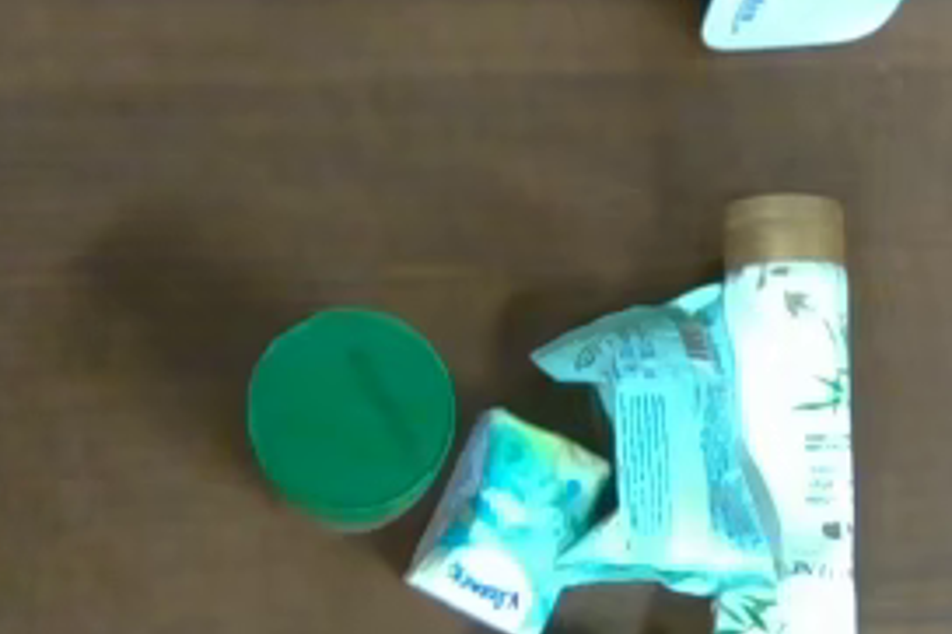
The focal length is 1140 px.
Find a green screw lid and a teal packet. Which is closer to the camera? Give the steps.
Green screw lid: at (351, 404), depth: about 36.2 cm
Teal packet: at (523, 488), depth: about 41.9 cm
Depths: 36.2 < 41.9
Closer: green screw lid
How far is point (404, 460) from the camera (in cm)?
36.3
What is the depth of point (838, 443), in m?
0.433
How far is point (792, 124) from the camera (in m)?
0.504
